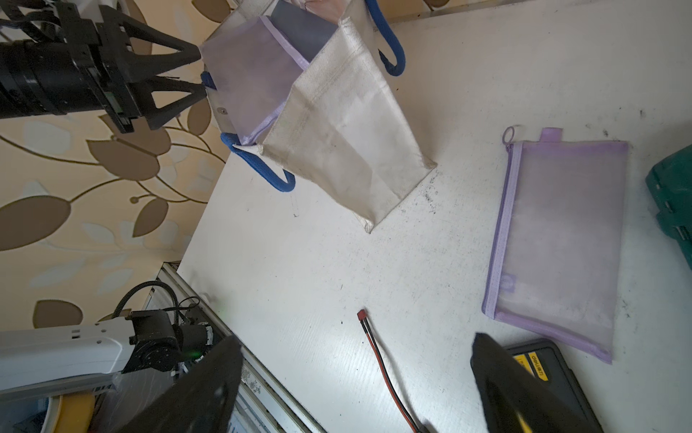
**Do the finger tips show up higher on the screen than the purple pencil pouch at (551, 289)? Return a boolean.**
false

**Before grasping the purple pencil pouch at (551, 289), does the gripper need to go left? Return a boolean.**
false

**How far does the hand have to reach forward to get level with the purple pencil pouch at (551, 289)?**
roughly 154 millimeters

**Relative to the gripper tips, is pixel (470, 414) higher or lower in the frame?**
lower

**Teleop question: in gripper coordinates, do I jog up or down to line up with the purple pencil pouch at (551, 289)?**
down

